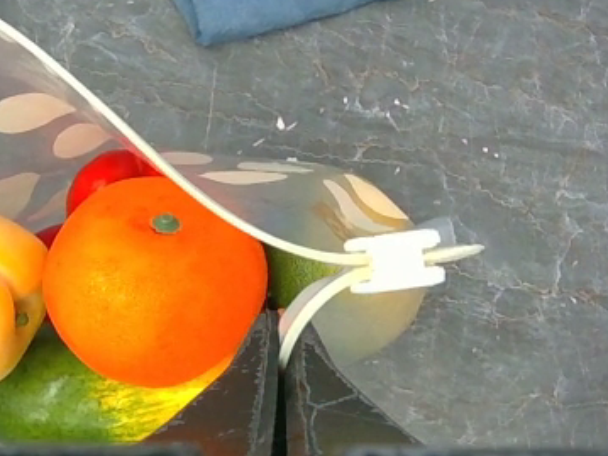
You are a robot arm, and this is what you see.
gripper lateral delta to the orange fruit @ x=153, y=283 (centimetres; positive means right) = -4.2
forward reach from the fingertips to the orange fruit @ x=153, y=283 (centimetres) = 4.3
